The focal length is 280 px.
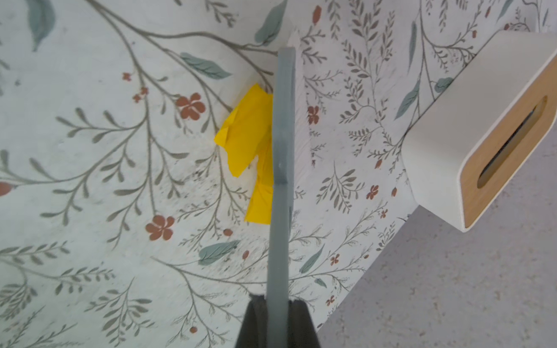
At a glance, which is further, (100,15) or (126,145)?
(126,145)

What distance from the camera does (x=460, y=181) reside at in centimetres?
25.5

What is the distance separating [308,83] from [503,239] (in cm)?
34.4

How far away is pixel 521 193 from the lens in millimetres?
380

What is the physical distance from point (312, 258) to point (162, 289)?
0.144 metres

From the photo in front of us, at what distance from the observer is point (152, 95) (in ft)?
0.482

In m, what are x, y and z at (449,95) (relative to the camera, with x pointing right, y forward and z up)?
(0.173, 0.282, 0.075)

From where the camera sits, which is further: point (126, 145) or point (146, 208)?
point (146, 208)

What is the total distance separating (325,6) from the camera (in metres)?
0.178

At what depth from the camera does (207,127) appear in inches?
6.72

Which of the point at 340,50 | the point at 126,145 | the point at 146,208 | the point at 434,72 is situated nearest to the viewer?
the point at 126,145

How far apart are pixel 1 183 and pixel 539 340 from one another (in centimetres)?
46.9

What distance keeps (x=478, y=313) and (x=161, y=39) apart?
0.421 m

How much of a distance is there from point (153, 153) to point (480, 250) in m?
0.408

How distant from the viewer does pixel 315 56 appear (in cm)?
19.0

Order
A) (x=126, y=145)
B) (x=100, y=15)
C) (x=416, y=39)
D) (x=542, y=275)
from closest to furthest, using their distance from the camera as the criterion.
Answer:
(x=100, y=15), (x=126, y=145), (x=416, y=39), (x=542, y=275)

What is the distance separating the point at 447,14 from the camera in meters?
0.245

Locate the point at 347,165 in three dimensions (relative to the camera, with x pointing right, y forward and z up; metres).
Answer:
(0.062, 0.257, 0.008)

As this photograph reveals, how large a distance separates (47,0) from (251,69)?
0.097 m

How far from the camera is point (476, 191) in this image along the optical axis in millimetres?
289

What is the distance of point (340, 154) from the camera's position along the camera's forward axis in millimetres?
245

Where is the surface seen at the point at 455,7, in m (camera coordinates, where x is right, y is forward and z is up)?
(0.159, 0.247, 0.141)

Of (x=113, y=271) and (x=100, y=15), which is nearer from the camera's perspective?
(x=100, y=15)
